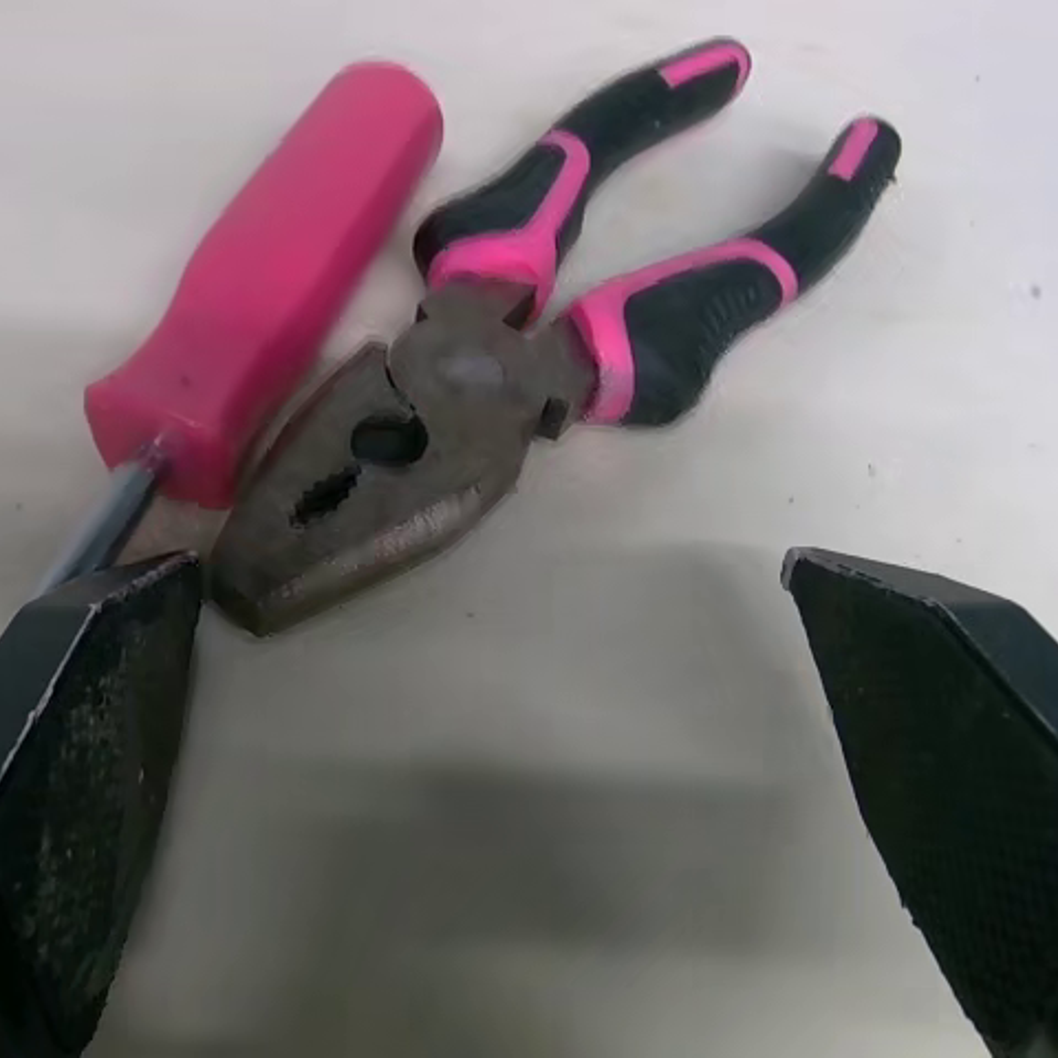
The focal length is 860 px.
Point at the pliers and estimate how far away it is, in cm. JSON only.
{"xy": [393, 461], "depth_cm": 10.2}
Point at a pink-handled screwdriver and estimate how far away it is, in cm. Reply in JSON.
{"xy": [177, 417], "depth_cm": 9.9}
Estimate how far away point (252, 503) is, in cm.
9.8
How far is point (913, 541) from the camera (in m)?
0.116
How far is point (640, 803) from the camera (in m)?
0.096
